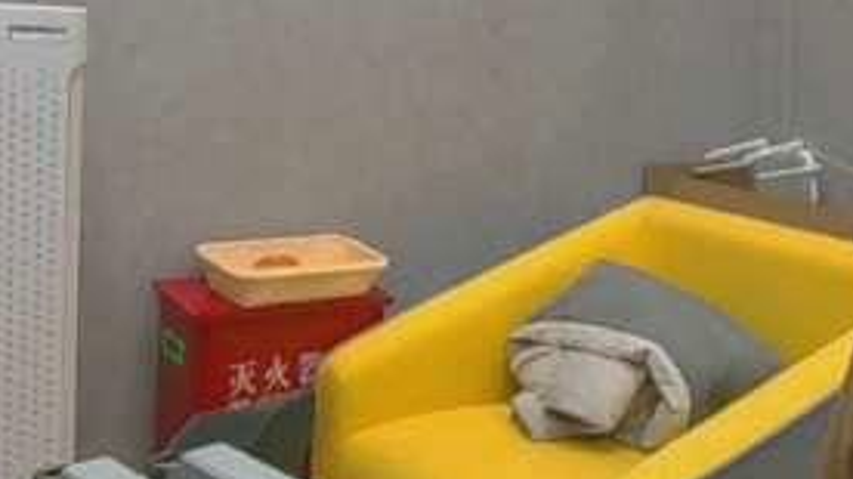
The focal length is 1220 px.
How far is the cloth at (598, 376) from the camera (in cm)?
197.4
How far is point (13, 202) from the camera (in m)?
1.569
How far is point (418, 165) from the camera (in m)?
2.369
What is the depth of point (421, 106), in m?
2.358
